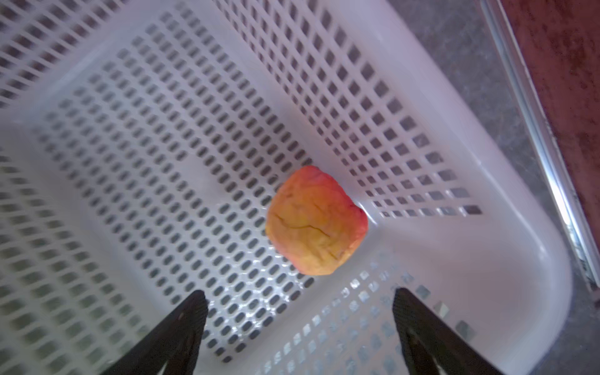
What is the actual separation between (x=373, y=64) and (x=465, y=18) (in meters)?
0.178

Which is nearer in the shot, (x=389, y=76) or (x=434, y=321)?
(x=434, y=321)

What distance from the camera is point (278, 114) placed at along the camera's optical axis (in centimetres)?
18.7

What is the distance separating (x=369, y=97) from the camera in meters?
0.113

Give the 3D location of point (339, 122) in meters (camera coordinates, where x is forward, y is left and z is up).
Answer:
(0.148, -0.030, 0.040)

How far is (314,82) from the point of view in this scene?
14.2cm

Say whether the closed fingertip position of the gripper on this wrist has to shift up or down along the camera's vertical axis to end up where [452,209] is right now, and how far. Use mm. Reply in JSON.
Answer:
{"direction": "up", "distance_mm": 38}

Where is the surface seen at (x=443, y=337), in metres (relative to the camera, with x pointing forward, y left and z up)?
(0.069, -0.048, -0.047)

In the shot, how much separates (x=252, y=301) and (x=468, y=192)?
175 mm

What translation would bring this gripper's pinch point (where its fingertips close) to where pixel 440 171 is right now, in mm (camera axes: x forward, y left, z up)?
(10, -72, 56)

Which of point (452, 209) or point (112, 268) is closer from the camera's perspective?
point (452, 209)

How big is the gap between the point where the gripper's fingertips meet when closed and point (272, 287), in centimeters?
10.1

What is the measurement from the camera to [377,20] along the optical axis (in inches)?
3.53

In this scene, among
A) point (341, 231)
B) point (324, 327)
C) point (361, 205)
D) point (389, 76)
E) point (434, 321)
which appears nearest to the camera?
point (434, 321)

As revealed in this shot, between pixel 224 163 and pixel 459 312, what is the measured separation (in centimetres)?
18.6

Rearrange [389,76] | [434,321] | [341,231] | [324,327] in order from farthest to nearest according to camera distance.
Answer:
1. [324,327]
2. [341,231]
3. [389,76]
4. [434,321]

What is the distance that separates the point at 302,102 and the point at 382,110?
73mm

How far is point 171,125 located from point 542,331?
0.260 metres

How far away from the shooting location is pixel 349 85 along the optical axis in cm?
12.0

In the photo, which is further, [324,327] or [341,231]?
[324,327]

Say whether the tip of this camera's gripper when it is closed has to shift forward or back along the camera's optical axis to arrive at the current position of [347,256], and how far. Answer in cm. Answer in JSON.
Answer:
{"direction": "forward", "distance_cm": 4.4}

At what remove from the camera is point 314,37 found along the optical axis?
117 mm

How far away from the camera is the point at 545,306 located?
9.0 cm

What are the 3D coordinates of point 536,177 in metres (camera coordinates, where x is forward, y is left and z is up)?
(0.191, -0.218, 0.005)

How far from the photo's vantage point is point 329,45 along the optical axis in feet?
0.369

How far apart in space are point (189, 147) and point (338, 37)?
0.147 metres

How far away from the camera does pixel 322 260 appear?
129 mm
